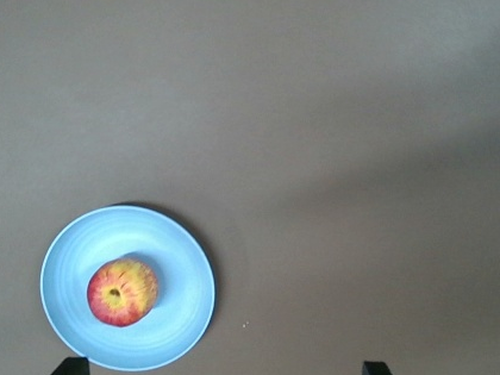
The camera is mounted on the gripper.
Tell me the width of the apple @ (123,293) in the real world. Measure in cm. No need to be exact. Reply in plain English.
The physical width of the apple @ (123,293) comes out to 8 cm.
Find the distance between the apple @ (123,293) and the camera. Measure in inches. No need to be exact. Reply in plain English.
The z-distance from the camera to the apple @ (123,293) is 19 in.
